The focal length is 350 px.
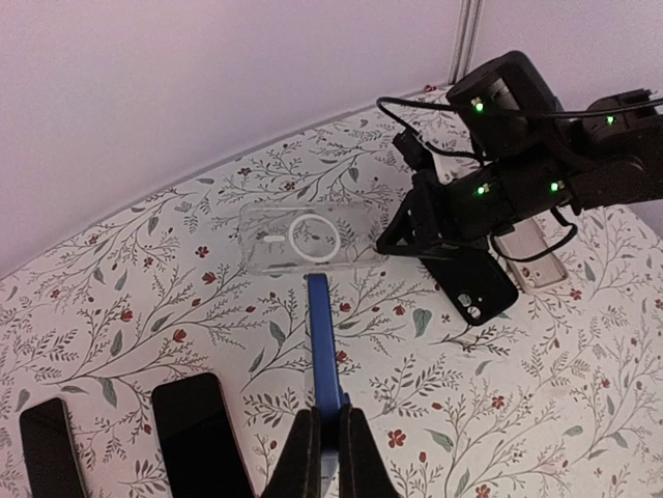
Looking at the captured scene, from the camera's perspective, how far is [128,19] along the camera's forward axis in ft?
1.003

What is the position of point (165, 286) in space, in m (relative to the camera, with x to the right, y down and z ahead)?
(-0.185, 0.048, 0.370)

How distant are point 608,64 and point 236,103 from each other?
0.616 metres

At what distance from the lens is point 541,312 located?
0.344 metres

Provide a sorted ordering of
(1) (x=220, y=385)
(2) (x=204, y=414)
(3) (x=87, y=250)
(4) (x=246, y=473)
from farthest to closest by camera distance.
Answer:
(3) (x=87, y=250) > (1) (x=220, y=385) > (2) (x=204, y=414) > (4) (x=246, y=473)

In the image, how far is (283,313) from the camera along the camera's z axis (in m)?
0.352

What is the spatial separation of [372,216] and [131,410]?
34.9 centimetres

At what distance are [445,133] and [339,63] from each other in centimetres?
21.1

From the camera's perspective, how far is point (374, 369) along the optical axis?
1.031 feet

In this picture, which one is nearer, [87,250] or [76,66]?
[76,66]

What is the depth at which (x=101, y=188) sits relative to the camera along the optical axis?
42.5 cm

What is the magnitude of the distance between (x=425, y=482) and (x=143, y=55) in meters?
0.539

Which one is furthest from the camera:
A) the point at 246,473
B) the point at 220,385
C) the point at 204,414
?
the point at 220,385

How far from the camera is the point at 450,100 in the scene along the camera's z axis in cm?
22.9

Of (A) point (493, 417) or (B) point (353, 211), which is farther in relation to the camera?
(B) point (353, 211)

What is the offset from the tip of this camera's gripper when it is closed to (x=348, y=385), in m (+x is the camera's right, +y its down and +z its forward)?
(0.018, 0.076, 0.212)

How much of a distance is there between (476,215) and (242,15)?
37.7cm

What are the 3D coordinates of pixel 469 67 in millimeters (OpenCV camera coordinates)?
(313, -391, 674)

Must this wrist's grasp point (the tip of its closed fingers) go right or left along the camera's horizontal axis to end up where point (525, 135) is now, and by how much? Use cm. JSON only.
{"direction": "right", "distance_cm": 13.8}

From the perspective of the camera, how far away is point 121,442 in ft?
0.854

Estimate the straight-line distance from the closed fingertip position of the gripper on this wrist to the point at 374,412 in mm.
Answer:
222

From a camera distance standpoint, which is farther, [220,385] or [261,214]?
[261,214]

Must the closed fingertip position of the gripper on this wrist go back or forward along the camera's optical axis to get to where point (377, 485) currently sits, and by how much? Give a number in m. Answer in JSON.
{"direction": "back", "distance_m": 0.036}

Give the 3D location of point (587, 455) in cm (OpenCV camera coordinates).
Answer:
(25.7, 20.9, 24.0)

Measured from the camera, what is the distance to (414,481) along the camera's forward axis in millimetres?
248

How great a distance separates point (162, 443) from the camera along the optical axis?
25.7 cm

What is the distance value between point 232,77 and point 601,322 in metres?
0.575
